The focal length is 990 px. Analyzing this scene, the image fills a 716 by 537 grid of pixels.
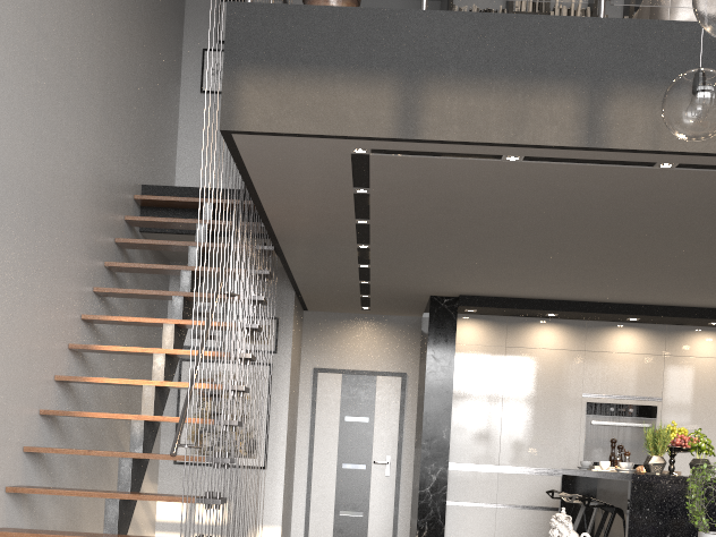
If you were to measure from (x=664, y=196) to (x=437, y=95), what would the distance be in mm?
1501

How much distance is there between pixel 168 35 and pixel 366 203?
3.90 m

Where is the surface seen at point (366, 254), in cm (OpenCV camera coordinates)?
(6, -10, 750)

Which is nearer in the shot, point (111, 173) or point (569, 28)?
point (569, 28)

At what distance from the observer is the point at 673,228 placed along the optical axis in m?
6.19

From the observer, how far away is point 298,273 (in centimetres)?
840

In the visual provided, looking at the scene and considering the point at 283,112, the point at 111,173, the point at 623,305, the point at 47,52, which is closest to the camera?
the point at 283,112

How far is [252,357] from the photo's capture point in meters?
6.33

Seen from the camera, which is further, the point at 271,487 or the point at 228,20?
the point at 271,487

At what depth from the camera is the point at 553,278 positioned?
7977 mm

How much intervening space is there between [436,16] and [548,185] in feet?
3.60

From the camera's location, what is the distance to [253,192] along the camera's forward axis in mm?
5892

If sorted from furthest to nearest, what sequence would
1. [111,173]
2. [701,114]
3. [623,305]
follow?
[623,305] → [111,173] → [701,114]

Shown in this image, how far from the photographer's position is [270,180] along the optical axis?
5.64 meters

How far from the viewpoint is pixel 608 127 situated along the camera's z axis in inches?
189

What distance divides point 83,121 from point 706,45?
3.81 metres

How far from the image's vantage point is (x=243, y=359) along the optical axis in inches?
243

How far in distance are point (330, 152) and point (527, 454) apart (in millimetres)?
4997

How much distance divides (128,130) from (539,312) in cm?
388

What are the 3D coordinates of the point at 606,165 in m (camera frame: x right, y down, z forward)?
(1.21, -0.48, 5.05)

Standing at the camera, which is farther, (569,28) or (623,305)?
(623,305)

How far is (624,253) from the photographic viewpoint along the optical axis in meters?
6.95

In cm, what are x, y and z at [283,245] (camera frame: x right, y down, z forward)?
(-54, -16, 731)
